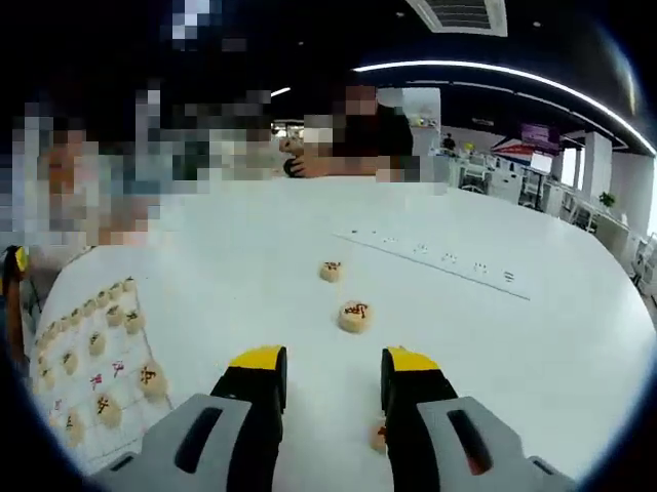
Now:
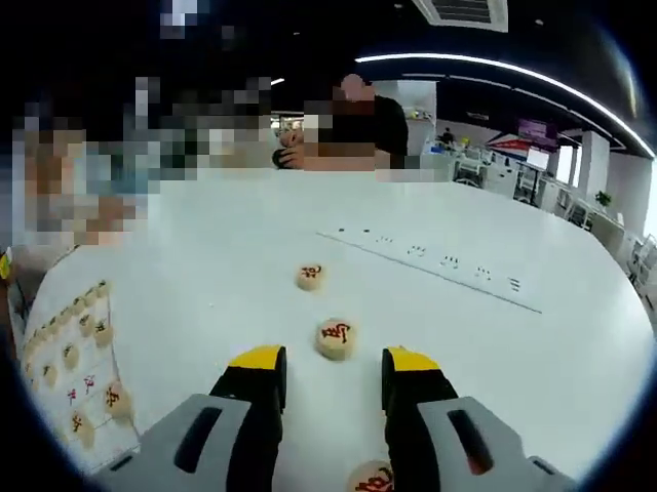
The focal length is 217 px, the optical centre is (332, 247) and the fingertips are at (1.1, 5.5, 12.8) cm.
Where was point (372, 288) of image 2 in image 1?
[383, 280]
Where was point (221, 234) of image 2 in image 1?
[241, 235]
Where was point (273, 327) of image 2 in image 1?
[296, 319]
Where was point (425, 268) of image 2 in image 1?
[428, 263]
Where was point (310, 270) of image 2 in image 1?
[331, 264]
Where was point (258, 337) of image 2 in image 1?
[277, 331]
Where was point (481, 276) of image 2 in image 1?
[479, 270]
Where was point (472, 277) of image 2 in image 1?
[471, 271]
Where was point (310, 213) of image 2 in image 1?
[324, 217]
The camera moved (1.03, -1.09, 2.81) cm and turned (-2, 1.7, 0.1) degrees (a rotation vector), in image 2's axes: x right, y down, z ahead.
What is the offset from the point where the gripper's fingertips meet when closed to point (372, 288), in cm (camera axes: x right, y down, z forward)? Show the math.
In image 1: (383, 280)
Lens distortion: small
With the camera's turn undone = (383, 280) rotated by (2, -1.7, -0.1) degrees = (376, 272)
Shift in y = 272 - 288 = -16 px
Pixels from centre = 272 - 247 = 25 px
Depth = (focal length * move down - pixels from centre * move ahead) / shift = (217 * (-1.09) - 25 * 2.81) / (-16) = (-236.53 - 70.25) / (-16) = -306.78 / (-16) = 19.2 cm
Right of the camera = (x - centre x) * depth / focal length = (372 - 332) * 19.2 / 217 = 3.5 cm
Down from the camera = (y - centre y) * depth / focal length = (288 - 247) * 19.2 / 217 = 3.6 cm
From the fingertips = (right, down, depth) - fingertips = (3.5, 3.6, 19.2) - (1.1, 5.5, 12.8) = (2.4, -1.9, 6.4) cm
Would closing now pinch that exact spot? no
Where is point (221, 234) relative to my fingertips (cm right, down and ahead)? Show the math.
In image 1: (241, 235)
Lens distortion: too large to triangulate
Depth by eye ~ 28.8 cm
Right of the camera ~ -16.4 cm
Down from the camera ~ -2.0 cm
From the fingertips = (right, down, depth) - fingertips = (-16.4, -2.0, 28.8) - (1.1, 5.5, 12.8) = (-17.5, -7.5, 16.0) cm
Would closing now pinch that exact spot? no
